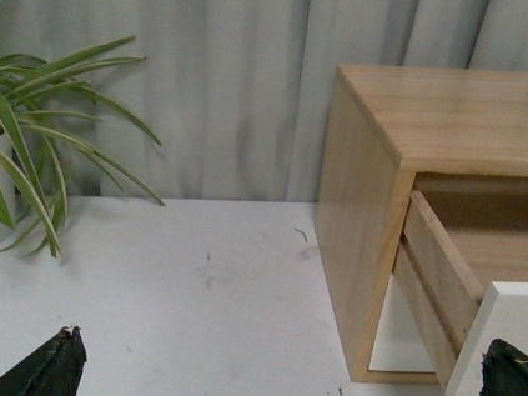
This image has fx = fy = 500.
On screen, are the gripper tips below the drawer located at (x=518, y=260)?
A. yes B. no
A
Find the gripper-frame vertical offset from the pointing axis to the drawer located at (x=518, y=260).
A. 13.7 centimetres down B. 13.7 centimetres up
A
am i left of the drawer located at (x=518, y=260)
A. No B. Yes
B
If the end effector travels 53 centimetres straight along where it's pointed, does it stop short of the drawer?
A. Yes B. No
B
